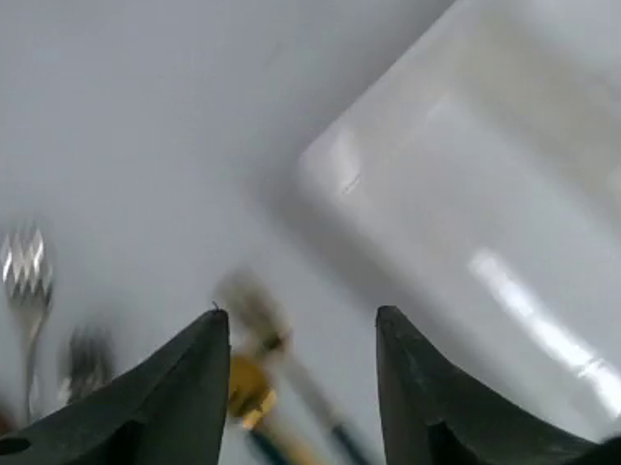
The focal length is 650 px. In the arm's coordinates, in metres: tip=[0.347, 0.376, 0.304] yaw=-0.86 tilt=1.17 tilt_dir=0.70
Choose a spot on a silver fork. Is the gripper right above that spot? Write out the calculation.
Silver fork: at (23, 257)
Going straight down, the gripper lands at: (310, 395)
Gap right in the image ≈ -0.187 m
Gap up in the image ≈ 0.089 m
Image right, in the arm's axes = (cos(yaw), sin(yaw)) = (cos(-0.86), sin(-0.86)) = (0.652, -0.758)
Image up, in the arm's axes = (-sin(yaw), cos(yaw)) = (0.758, 0.652)
Move = gap right × image right + gap up × image up = -0.187 × (0.652, -0.758) + 0.089 × (0.758, 0.652) = (-0.054, 0.200) m
Target = tip + move = (0.347, 0.376) + (-0.054, 0.200) = (0.293, 0.576) m
Distance to move = √((-0.054)² + 0.200²) = 0.207 m
Lined up (within 0.02 m)? 0.207 ≥ 0.02, so no
